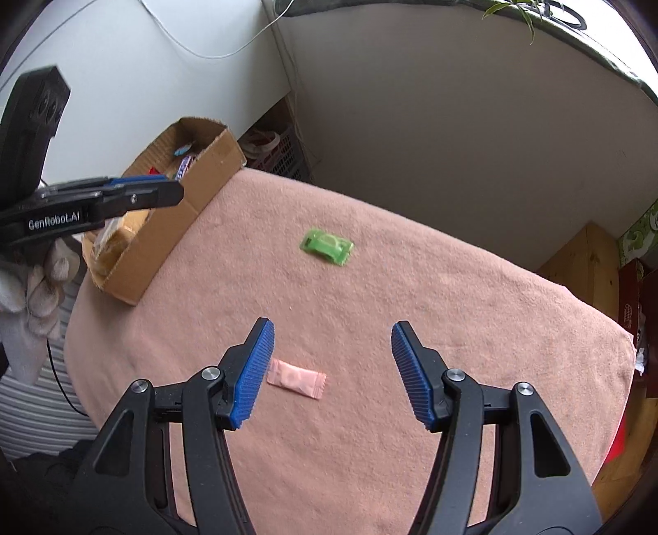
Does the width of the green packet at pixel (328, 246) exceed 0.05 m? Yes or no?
No.

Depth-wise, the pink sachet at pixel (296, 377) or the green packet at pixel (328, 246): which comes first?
The pink sachet, it seems.

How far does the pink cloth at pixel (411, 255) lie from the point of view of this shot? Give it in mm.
Approximately 222 mm.

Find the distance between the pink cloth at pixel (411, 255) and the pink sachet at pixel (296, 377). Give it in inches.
They're about 5.7 in apart.

